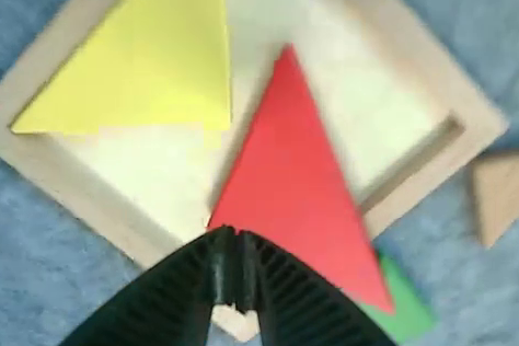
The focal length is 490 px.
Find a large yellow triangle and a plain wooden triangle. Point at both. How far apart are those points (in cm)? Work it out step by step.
Large yellow triangle: at (163, 59), depth ≈ 14.6 cm
Plain wooden triangle: at (508, 186), depth ≈ 16.2 cm
Difference in the image plane ≈ 11.6 cm
Depth difference = 16.2 - 14.6 = 1.6 cm
Distance = √(difference in the image plane² + depth difference²) = √(11.6² + 1.6²) = 11.7 cm
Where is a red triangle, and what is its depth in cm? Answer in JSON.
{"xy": [288, 180], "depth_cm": 16.1}
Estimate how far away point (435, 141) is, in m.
0.160
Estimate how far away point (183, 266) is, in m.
0.107
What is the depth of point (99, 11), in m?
0.142
